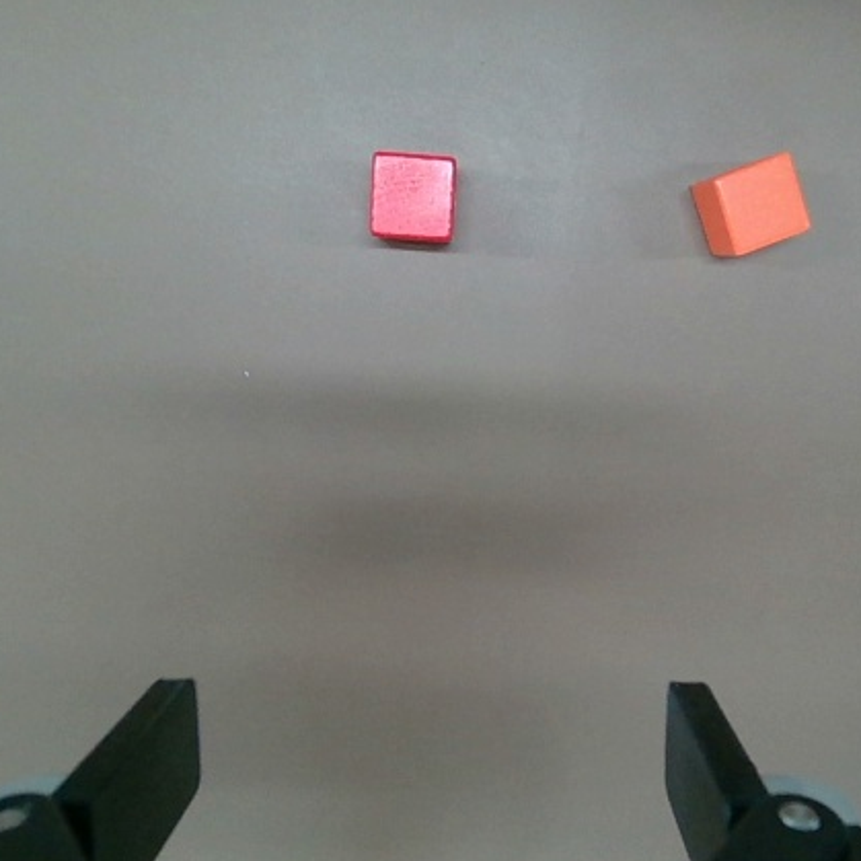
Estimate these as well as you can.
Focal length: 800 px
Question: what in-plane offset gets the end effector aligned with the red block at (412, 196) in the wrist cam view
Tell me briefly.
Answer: Jog 1.3 inches to the left and 6.1 inches up.

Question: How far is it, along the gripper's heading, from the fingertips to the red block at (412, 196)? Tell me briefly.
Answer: 12.7 inches.

